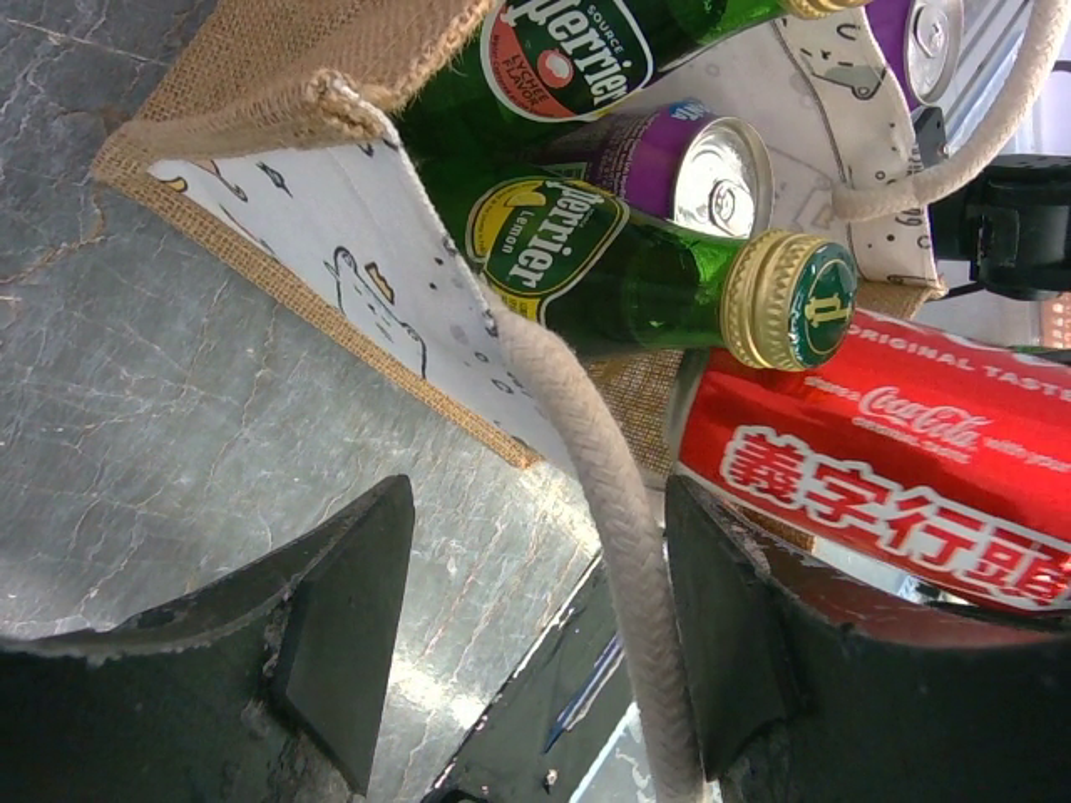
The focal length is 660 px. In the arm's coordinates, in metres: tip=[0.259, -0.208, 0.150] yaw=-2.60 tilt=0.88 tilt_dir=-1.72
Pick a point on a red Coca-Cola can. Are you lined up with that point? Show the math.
Red Coca-Cola can: at (916, 452)
Where the gripper would land if it went straight down: (317, 380)
Gap right in the image: about 0.072 m
Gap up in the image: about 0.007 m (measured in the arm's xy plane; from this camera angle, the point appears below the landing spot)
Image right, in the arm's axes = (cos(yaw), sin(yaw)) = (cos(-2.60), sin(-2.60)) = (-0.857, -0.516)
Image up, in the arm's axes = (-sin(yaw), cos(yaw)) = (0.516, -0.857)
Move = gap right * image right + gap up * image up = 0.072 * (-0.857, -0.516) + 0.007 * (0.516, -0.857) = (-0.058, -0.043) m
Goal = tip + move = (0.259, -0.208) + (-0.058, -0.043) = (0.201, -0.251) m
Distance to move = sqrt((-0.058)^2 + (-0.043)^2) = 0.072 m
Lined up (within 0.02 m)? 0.072 >= 0.02, so no
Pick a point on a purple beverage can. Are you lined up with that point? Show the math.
Purple beverage can: at (686, 166)
Where the gripper would land if it went straight down: (317, 380)
Gap right in the image: about 0.079 m
Gap up in the image: about 0.076 m
Image right, in the arm's axes = (cos(yaw), sin(yaw)) = (cos(-2.60), sin(-2.60)) = (-0.857, -0.516)
Image up, in the arm's axes = (-sin(yaw), cos(yaw)) = (0.516, -0.857)
Move = gap right * image right + gap up * image up = 0.079 * (-0.857, -0.516) + 0.076 * (0.516, -0.857) = (-0.028, -0.106) m
Goal = tip + move = (0.259, -0.208) + (-0.028, -0.106) = (0.231, -0.314) m
Distance to move = sqrt((-0.028)^2 + (-0.106)^2) = 0.110 m
Lined up (within 0.02 m)? 0.110 >= 0.02, so no
